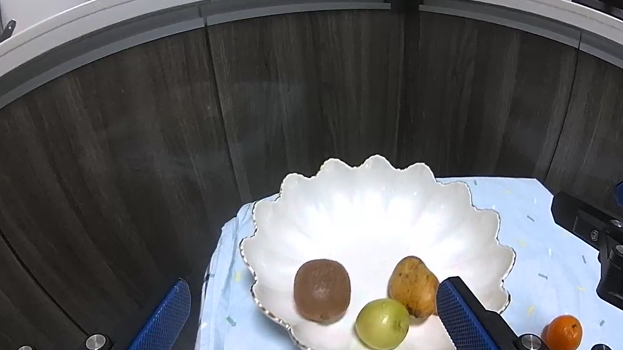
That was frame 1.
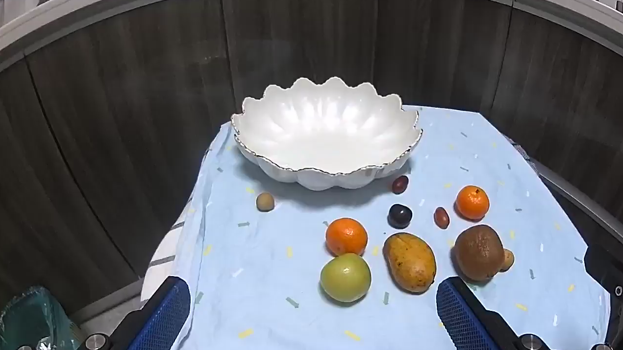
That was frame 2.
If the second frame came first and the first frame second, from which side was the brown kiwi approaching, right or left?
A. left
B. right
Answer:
B. right
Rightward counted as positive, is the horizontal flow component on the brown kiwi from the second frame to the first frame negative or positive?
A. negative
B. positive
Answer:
A. negative
